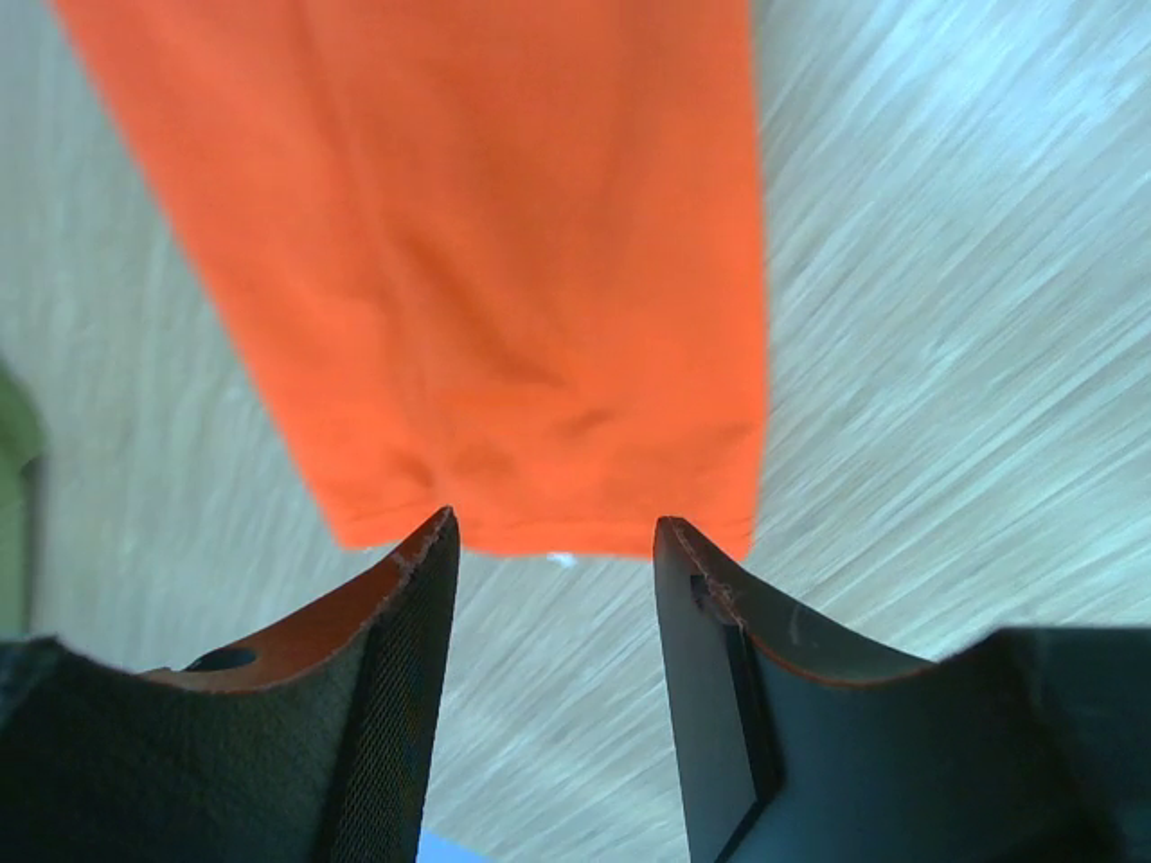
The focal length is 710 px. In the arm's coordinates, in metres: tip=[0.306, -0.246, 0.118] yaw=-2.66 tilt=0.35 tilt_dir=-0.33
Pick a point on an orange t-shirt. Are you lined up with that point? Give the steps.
Orange t-shirt: at (470, 225)
Going straight down, the gripper lands at: (641, 310)
Gap right in the image ≈ -0.057 m
Gap up in the image ≈ 0.024 m
Image right, in the arm's axes = (cos(yaw), sin(yaw)) = (cos(-2.66), sin(-2.66)) = (-0.886, -0.463)
Image up, in the arm's axes = (-sin(yaw), cos(yaw)) = (0.463, -0.886)
Move = gap right × image right + gap up × image up = -0.057 × (-0.886, -0.463) + 0.024 × (0.463, -0.886) = (0.062, 0.005) m
Goal = tip + move = (0.306, -0.246) + (0.062, 0.005) = (0.368, -0.241) m
Length of the move = √(0.062² + 0.005²) = 0.062 m
Lined up (within 0.02 m)? 0.062 ≥ 0.02, so no
